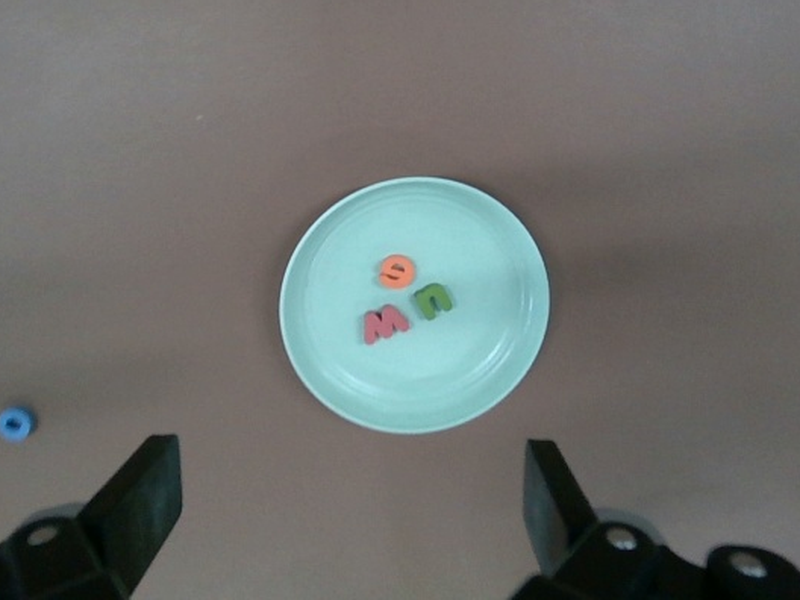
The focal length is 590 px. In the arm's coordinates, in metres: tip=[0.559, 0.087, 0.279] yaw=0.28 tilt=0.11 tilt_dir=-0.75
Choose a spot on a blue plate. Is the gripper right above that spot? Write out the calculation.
Blue plate: at (431, 376)
Going straight down, the gripper lands at: (355, 242)
Offset right in the image ≈ 0.057 m
Offset up in the image ≈ -0.111 m
Image right, in the arm's axes = (cos(yaw), sin(yaw)) = (cos(0.28), sin(0.28)) = (0.961, 0.276)
Image up, in the arm's axes = (-sin(yaw), cos(yaw)) = (-0.276, 0.961)
Move = offset right * image right + offset up * image up = 0.057 * (0.961, 0.276) + (-0.111) * (-0.276, 0.961) = (0.085, -0.091) m
New position = tip + move = (0.559, 0.087) + (0.085, -0.091) = (0.644, -0.004) m
Length of the move = sqrt(0.085^2 + (-0.091)^2) = 0.125 m
Lined up (within 0.02 m)? 0.125 >= 0.02, so no
